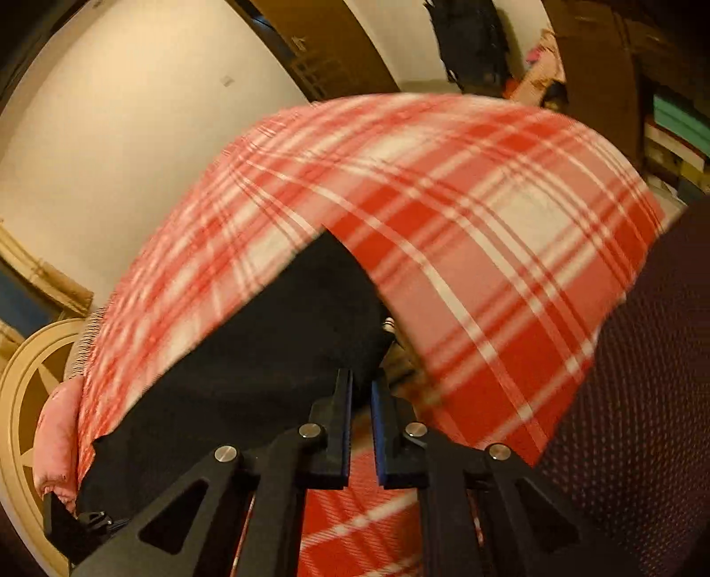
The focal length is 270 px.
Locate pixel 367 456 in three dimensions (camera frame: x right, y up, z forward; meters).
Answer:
(0.005, -0.085, 0.137)

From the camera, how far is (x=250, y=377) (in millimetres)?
176

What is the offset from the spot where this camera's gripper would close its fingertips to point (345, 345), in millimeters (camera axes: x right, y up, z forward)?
(-8, 13, 25)

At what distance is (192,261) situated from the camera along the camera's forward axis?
40.8 cm

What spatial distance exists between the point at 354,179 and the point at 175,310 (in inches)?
12.27

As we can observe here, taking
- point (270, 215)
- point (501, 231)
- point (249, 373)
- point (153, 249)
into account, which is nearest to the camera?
point (501, 231)

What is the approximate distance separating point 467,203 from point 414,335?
0.101 meters

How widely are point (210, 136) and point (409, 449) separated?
7.988 ft

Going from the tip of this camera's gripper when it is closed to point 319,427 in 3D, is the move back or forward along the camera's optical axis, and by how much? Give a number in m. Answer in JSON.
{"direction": "back", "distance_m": 0.049}

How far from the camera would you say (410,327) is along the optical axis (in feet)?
0.512

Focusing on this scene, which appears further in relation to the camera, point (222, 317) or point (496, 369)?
point (222, 317)

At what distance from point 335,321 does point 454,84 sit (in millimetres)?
2492

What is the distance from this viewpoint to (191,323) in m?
0.287

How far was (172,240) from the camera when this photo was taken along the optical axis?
23.47 inches

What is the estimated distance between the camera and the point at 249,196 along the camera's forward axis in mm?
416

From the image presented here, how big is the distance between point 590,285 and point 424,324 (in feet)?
0.355

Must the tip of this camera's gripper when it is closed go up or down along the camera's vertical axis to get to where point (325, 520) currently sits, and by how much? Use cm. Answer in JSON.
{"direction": "down", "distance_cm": 9.5}

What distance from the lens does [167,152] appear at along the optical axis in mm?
1531

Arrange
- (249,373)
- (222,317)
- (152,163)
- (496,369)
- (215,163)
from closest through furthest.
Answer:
(496,369) → (249,373) → (222,317) → (215,163) → (152,163)

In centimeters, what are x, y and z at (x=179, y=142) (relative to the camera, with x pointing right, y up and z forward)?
(-141.9, 129.7, 154.3)

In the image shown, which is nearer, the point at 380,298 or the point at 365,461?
the point at 365,461

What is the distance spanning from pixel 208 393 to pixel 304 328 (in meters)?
0.100

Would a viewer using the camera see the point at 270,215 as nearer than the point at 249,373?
No

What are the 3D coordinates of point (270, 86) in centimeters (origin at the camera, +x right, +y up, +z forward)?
(-72.7, 181.5, 163.4)

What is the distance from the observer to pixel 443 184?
0.189m

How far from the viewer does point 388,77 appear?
1930 millimetres

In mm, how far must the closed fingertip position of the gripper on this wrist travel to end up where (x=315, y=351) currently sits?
44
